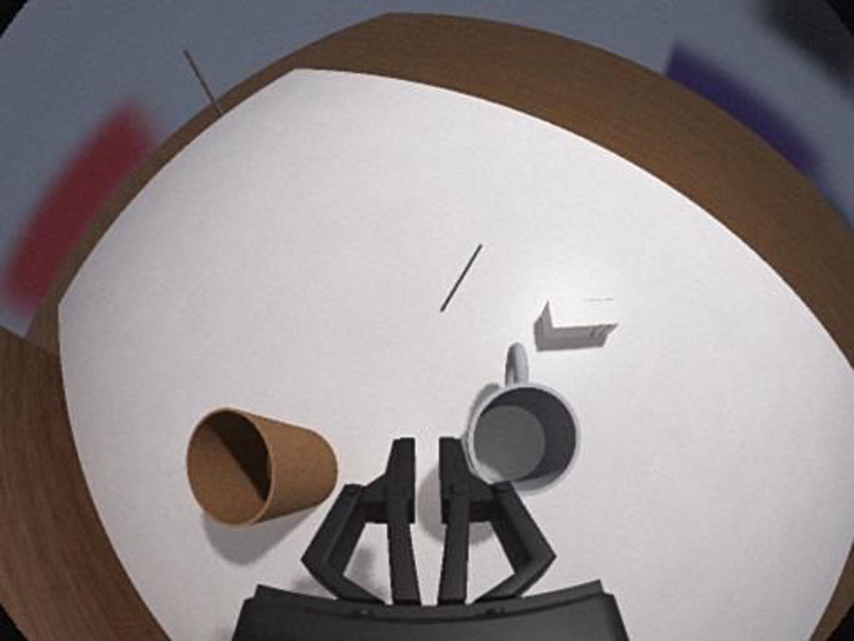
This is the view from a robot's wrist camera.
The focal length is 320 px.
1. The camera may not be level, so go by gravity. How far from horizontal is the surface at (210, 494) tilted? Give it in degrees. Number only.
90
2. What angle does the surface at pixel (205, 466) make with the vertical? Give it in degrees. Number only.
0
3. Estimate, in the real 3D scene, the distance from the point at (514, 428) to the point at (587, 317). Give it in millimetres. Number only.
113
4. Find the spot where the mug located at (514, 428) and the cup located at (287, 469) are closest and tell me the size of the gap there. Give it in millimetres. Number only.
110
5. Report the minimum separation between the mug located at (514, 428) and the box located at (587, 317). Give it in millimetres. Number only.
42
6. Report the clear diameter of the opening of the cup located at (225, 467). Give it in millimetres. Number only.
73
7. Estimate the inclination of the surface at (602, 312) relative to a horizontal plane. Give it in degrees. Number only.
0
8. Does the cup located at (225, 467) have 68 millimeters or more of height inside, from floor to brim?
Yes
